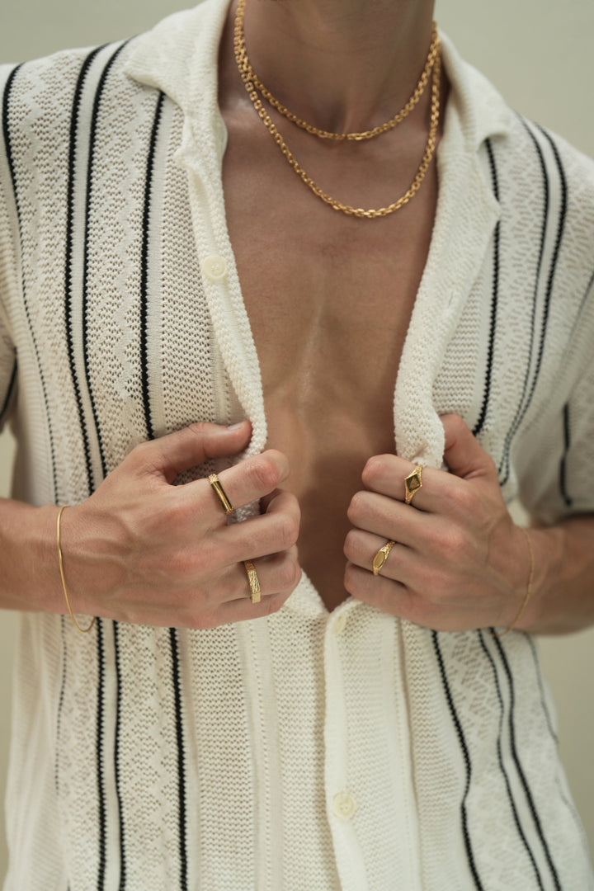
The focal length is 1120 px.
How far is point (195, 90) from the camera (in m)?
0.559
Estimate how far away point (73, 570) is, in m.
0.539
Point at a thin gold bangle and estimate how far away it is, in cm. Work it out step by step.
Location: (64, 580)
Edge pixels: (58, 511), (81, 634)
Apparent span = sqrt((81 - 58)^2 + (634 - 511)^2) = 125 px
True span: about 6.4 cm
Distance from the camera = focal length * true span / apparent span = 1120 * 6.4 / 125 = 57.3 cm
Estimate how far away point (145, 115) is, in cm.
55.6
